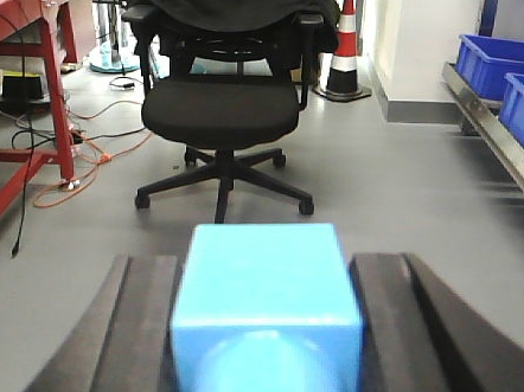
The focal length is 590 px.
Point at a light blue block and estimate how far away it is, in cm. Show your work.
Location: (267, 328)
Endpoints: (171, 332), (360, 332)
Apparent size = 360 - 171 = 189 px
True size ≈ 2.8 cm
Distance = focal length * true size / apparent size = 590 * 2.8 / 189 = 8.7 cm
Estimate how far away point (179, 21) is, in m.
1.906
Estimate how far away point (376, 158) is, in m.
2.373
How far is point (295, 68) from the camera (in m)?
1.993
